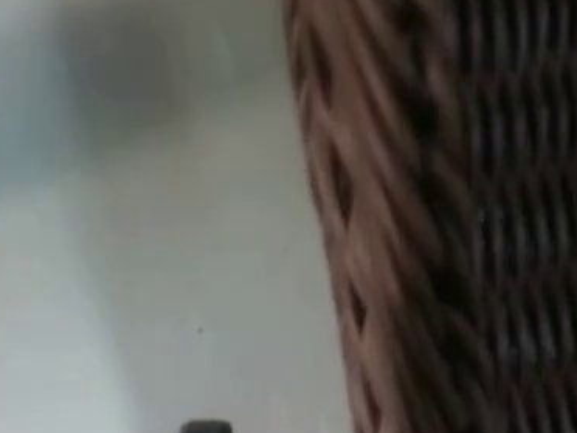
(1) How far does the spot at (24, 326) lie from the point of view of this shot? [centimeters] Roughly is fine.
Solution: 18cm from the camera.
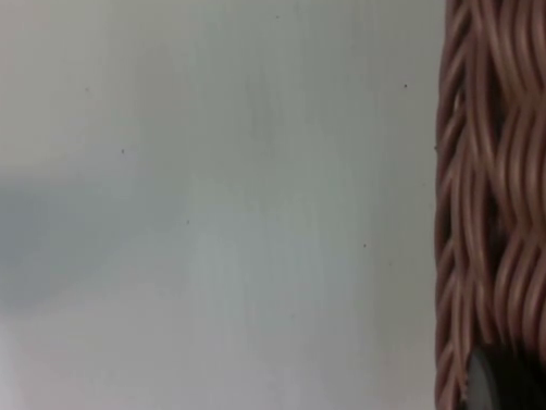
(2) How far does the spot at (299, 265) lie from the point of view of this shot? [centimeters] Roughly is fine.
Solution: 25cm from the camera.
